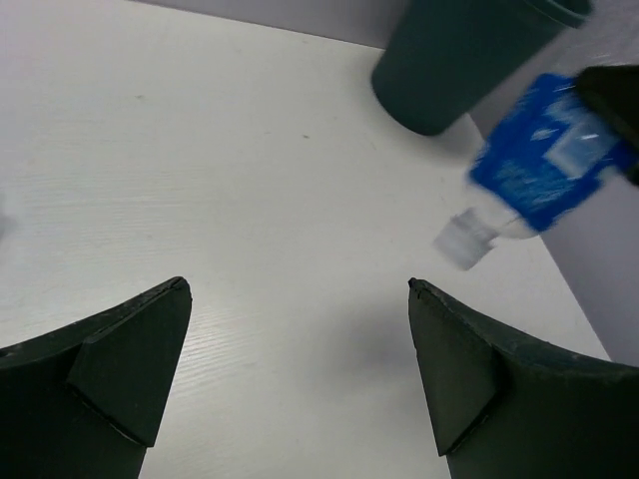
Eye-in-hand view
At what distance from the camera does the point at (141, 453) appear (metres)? Roughly 0.109 metres.
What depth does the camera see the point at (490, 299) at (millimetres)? About 534 millimetres from the camera.
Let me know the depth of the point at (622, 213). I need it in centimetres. 60.0 centimetres or so.
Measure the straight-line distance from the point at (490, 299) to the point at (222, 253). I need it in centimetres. Best guess: 36.8 centimetres.
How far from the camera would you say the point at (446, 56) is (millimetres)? I'd say 527 millimetres.
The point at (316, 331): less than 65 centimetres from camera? Yes.
